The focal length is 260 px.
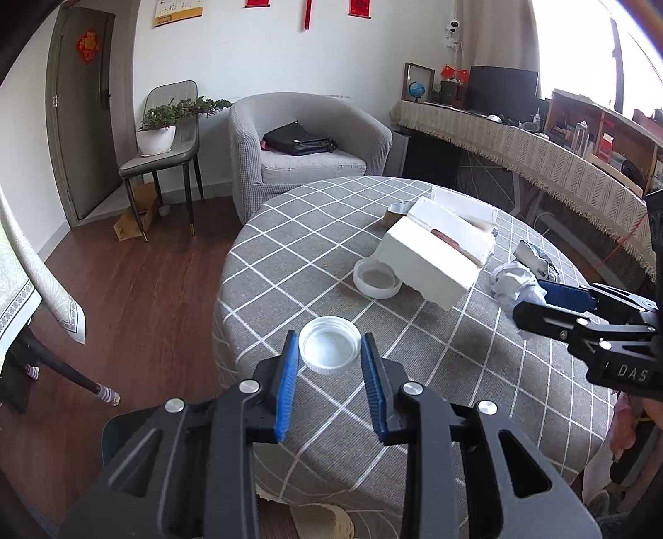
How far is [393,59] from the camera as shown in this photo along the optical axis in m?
1.184

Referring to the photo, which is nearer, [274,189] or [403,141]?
[274,189]

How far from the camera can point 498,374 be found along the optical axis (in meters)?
0.139

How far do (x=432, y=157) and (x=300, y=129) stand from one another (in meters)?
0.850

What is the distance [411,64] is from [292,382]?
1913 millimetres

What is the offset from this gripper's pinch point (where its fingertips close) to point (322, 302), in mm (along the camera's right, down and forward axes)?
(-5, -14, 52)

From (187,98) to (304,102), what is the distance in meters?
0.689

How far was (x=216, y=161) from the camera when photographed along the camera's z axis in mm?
1357

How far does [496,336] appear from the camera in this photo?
0.166 meters

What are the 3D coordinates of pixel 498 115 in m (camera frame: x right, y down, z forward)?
(0.824, -0.775, 0.858)

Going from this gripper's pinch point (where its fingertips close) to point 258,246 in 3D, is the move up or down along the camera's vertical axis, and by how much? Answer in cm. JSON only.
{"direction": "up", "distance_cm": 6.1}

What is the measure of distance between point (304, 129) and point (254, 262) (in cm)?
132.8

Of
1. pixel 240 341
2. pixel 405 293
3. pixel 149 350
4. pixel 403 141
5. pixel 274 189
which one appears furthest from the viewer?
pixel 403 141

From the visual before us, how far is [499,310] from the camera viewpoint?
0.188 metres

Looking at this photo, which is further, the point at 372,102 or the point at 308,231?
the point at 372,102

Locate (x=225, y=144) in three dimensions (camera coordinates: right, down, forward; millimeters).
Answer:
(-633, -785, 1309)

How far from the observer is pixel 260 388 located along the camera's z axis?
7.8cm

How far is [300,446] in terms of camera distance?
105 millimetres

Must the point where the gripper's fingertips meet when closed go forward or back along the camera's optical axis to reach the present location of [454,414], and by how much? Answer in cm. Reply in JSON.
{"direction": "back", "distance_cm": 6.4}

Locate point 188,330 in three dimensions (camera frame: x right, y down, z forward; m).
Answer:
(-0.468, 0.186, 0.739)

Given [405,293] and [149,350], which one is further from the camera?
[149,350]

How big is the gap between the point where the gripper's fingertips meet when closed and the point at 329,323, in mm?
9

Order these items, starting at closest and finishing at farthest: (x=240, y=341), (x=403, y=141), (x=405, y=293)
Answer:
(x=240, y=341), (x=405, y=293), (x=403, y=141)

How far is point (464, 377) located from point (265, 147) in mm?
1343

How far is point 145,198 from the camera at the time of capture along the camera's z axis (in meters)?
1.260

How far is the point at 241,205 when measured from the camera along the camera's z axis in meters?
1.018

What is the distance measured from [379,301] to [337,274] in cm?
4.2
